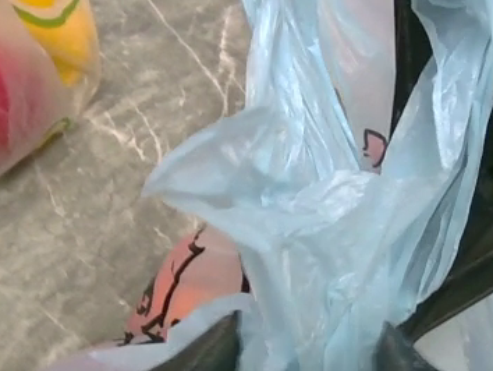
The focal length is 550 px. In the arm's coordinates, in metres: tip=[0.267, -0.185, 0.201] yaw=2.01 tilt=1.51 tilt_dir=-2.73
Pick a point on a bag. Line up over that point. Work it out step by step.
Bag: pixel (330, 207)
Spot straight below the gripper: (306, 330)
Offset right in the image ≈ -0.005 m, ignoring height (the point only appears right of the landing spot because of the viewpoint)
Offset up in the image ≈ 0.018 m
Image right, in the arm's axes = (cos(yaw), sin(yaw)) = (cos(2.01), sin(2.01)) = (-0.425, 0.905)
Image up, in the arm's axes = (-sin(yaw), cos(yaw)) = (-0.905, -0.425)
Move = offset right × image right + offset up × image up = -0.005 × (-0.425, 0.905) + 0.018 × (-0.905, -0.425) = (-0.014, -0.012) m
New position = tip + move = (0.267, -0.185) + (-0.014, -0.012) = (0.253, -0.197) m
Distance to move = √((-0.014)² + (-0.012)²) = 0.018 m
Lined up before the move (within 0.02 m)? 0.018 < 0.02, so yes
